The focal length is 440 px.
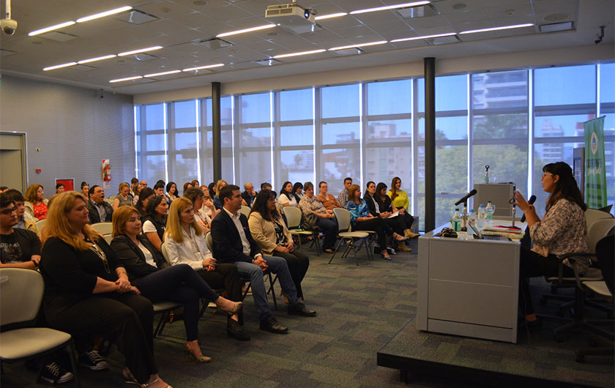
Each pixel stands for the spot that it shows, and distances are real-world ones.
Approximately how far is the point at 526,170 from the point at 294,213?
17.6ft

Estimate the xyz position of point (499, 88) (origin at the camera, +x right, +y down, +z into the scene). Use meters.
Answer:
(4.23, -2.33, 9.69)

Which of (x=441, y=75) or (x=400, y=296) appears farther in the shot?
(x=441, y=75)

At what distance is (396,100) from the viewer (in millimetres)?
10719

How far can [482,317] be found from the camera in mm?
3256

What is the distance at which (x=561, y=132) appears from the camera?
30.1 ft

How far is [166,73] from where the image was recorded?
11016 millimetres

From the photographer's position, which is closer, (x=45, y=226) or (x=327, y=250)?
(x=45, y=226)

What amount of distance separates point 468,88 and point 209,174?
24.9 ft

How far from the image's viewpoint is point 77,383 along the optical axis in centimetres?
266

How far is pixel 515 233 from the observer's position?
380 centimetres

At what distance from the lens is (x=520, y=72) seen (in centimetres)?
948

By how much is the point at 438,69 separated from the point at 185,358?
8535mm

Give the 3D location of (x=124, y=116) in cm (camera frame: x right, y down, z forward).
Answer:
(-579, -247, 1396)

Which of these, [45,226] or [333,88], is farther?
[333,88]

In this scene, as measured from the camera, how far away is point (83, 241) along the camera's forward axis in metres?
2.98

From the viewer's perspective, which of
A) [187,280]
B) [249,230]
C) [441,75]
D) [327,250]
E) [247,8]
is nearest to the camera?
[187,280]

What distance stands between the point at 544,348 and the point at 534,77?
786 centimetres

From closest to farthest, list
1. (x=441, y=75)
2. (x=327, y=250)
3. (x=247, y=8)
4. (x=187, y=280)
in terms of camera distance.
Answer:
1. (x=187, y=280)
2. (x=247, y=8)
3. (x=327, y=250)
4. (x=441, y=75)

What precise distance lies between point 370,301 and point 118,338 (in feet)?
9.47

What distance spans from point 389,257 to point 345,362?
14.0 ft

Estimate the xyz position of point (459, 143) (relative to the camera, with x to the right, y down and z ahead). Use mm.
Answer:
(3484, -1150, 10102)

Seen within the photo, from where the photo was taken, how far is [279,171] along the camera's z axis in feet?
40.2
